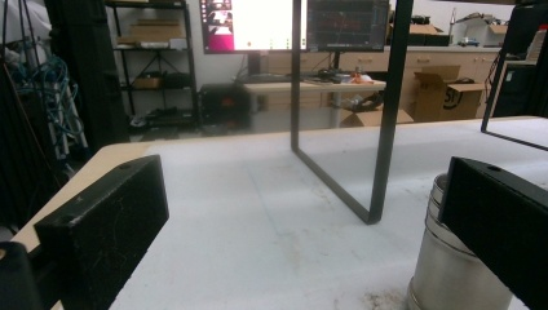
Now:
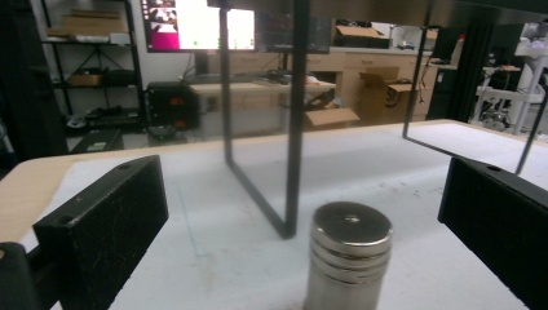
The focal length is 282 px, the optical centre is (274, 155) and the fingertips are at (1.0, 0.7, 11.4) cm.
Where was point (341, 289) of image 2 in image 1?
[464, 265]
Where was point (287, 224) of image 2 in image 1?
[372, 208]
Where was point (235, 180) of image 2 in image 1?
[304, 166]
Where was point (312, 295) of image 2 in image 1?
[427, 275]
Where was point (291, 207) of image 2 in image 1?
[378, 191]
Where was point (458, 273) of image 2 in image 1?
out of view
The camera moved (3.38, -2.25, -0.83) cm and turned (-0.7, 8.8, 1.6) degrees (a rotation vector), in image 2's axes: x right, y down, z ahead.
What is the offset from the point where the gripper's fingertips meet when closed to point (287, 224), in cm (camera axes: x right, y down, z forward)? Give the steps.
Match in image 1: (372, 208)
Lens distortion: small
With the camera's turn undone = (372, 208) rotated by (0.7, -8.8, -1.6) degrees = (327, 200)
Shift in x = 327 − 287 = 40 px
Pixels from centre = 327 − 274 = 53 px
Depth = (focal length × move right − pixels from centre × move ahead) / shift = (282 × 3.38 − 53 × (-0.83)) / 40 = (953.16 − (-43.99)) / 40 = 997.15 / 40 = 24.9 cm
Right of the camera = (x − centre x) × depth / focal length = (287 − 274) × 24.9 / 282 = 1.1 cm
Down from the camera = (y − centre y) × depth / focal length = (224 − 155) × 24.9 / 282 = 6.1 cm
Offset = (right, down, depth) − fingertips = (1.1, 6.1, 24.9) − (1.0, 0.7, 11.4) = (0.1, 5.4, 13.5) cm
If I closed now, would that point be between the fingertips? no
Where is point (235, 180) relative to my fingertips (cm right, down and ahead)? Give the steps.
Match in image 1: (304, 166)
Lens distortion: small
With the camera's turn undone = (304, 166) rotated by (0.7, -8.8, -1.6) degrees = (261, 162)
Shift in x = 261 − 235 = 26 px
Pixels from centre = 261 − 274 = -13 px
Depth = (focal length × move right − pixels from centre × move ahead) / shift = (282 × 3.38 − (-13) × (-0.83)) / 26 = (953.16 − 10.79) / 26 = 942.37 / 26 = 36.2 cm
Right of the camera = (x − centre x) × depth / focal length = (235 − 274) × 36.2 / 282 = -5.0 cm
Down from the camera = (y − centre y) × depth / focal length = (180 − 155) × 36.2 / 282 = 3.2 cm
Offset = (right, down, depth) − fingertips = (-5.0, 3.2, 36.2) − (1.0, 0.7, 11.4) = (-6.0, 2.5, 24.8) cm
If I closed now, would that point be between the fingertips? no
